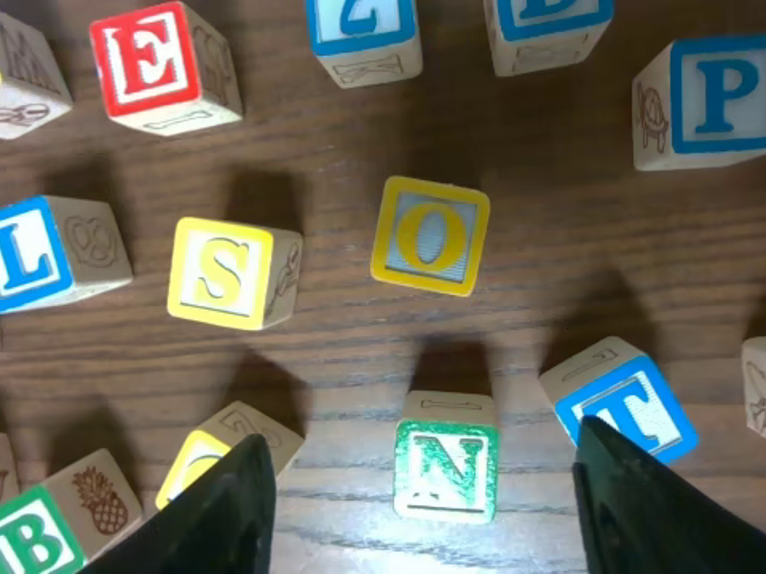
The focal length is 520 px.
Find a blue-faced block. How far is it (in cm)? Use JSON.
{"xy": [608, 383], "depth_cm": 14.2}
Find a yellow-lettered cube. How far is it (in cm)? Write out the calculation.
Pixel: (434, 214)
Edge pixels: (377, 226), (482, 245)
Span in the image = sqrt((482 - 377)^2 + (245 - 226)^2) = 107 px
Real span: about 3.0 cm
Distance = focal length * real span / span in the image = 520 * 3.0 / 107 = 14.6 cm
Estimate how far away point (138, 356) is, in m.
0.19
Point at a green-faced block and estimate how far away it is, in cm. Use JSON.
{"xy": [26, 536], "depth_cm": 16.3}
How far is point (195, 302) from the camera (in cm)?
15.3
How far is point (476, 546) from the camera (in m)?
0.18
